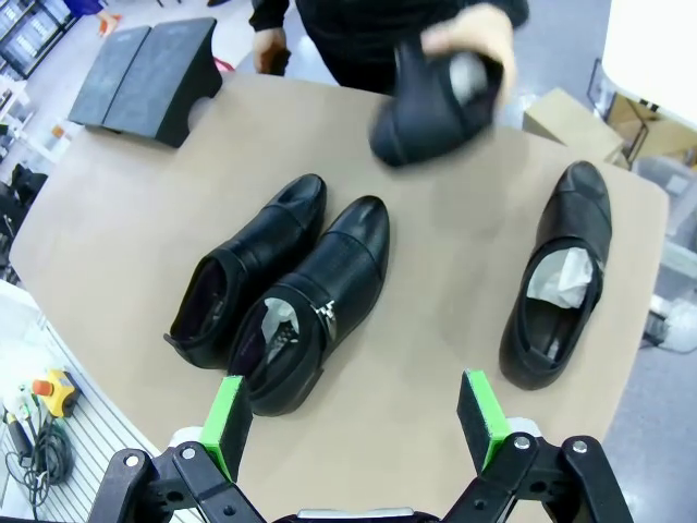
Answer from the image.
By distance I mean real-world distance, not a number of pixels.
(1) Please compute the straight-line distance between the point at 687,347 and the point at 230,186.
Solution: 157.7 cm.
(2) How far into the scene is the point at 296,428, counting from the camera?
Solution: 41.5 cm.
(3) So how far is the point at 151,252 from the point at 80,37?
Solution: 537.0 cm.
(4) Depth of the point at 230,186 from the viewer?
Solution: 57.0 cm.
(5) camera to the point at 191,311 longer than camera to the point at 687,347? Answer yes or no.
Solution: No.
